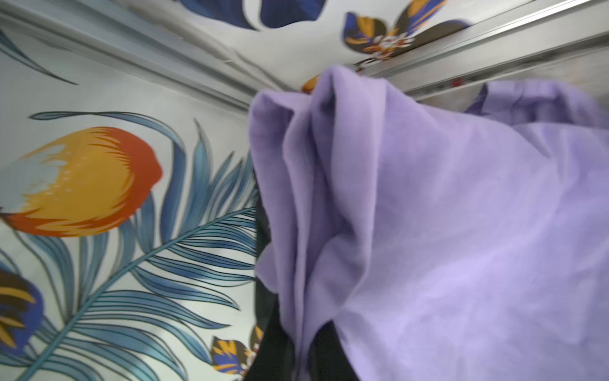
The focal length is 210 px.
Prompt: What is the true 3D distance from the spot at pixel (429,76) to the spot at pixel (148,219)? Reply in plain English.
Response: Measured point to point, the spot at pixel (429,76) and the spot at pixel (148,219) are 28.2 cm apart.

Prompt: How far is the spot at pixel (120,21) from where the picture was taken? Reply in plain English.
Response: The distance between the lens and the spot at pixel (120,21) is 14.7 cm.

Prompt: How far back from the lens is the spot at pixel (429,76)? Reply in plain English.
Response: The camera's distance to the spot at pixel (429,76) comes out to 20.5 cm.

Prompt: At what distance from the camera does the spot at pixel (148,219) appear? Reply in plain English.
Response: Measured from the camera, the spot at pixel (148,219) is 17.9 cm away.

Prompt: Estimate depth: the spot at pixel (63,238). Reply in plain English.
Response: Relative to the camera, the spot at pixel (63,238) sits at a depth of 13.9 cm.

